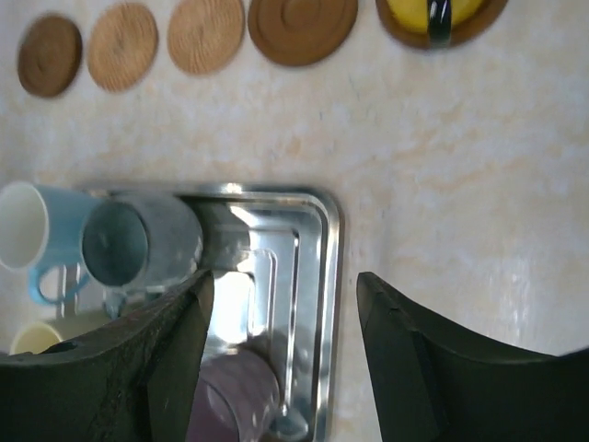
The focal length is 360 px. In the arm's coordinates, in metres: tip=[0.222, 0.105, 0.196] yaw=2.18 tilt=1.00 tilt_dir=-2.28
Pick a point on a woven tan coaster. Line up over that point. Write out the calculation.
Woven tan coaster: pixel (205, 32)
Where the gripper would land: (363, 262)
Gap right in the image ≈ -0.163 m
Gap up in the image ≈ 0.242 m
Image right, in the arm's axes = (cos(yaw), sin(yaw)) = (cos(2.18), sin(2.18)) = (-0.572, 0.820)
Image up, in the arm's axes = (-sin(yaw), cos(yaw)) = (-0.820, -0.572)
Move = gap right × image right + gap up × image up = -0.163 × (-0.572, 0.820) + 0.242 × (-0.820, -0.572) = (-0.105, -0.272) m
Goal = tip + move = (0.222, 0.105) + (-0.105, -0.272) = (0.117, -0.167) m
Distance to move = √((-0.105)² + (-0.272)²) = 0.292 m
Lined up to begin with (within 0.02 m)? 0.292 ≥ 0.02, so no
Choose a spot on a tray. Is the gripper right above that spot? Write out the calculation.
Tray: pixel (272, 238)
Where the gripper would land: (363, 262)
Gap right in the image ≈ -0.088 m
Gap up in the image ≈ 0.021 m
Image right, in the arm's axes = (cos(yaw), sin(yaw)) = (cos(2.18), sin(2.18)) = (-0.572, 0.820)
Image up, in the arm's axes = (-sin(yaw), cos(yaw)) = (-0.820, -0.572)
Move = gap right × image right + gap up × image up = -0.088 × (-0.572, 0.820) + 0.021 × (-0.820, -0.572) = (0.033, -0.084) m
Goal = tip + move = (0.222, 0.105) + (0.033, -0.084) = (0.255, 0.021) m
Distance to move = √(0.033² + (-0.084)²) = 0.090 m
Lined up (within 0.02 m)? 0.090 ≥ 0.02, so no
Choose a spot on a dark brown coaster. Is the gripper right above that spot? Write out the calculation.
Dark brown coaster: pixel (295, 32)
Where the gripper would land: (363, 262)
Gap right in the image ≈ -0.059 m
Gap up in the image ≈ 0.217 m
Image right, in the arm's axes = (cos(yaw), sin(yaw)) = (cos(2.18), sin(2.18)) = (-0.572, 0.820)
Image up, in the arm's axes = (-sin(yaw), cos(yaw)) = (-0.820, -0.572)
Move = gap right × image right + gap up × image up = -0.059 × (-0.572, 0.820) + 0.217 × (-0.820, -0.572) = (-0.144, -0.173) m
Goal = tip + move = (0.222, 0.105) + (-0.144, -0.173) = (0.078, -0.068) m
Distance to move = √((-0.144)² + (-0.173)²) = 0.225 m
Lined up (within 0.02 m)? 0.225 ≥ 0.02, so no
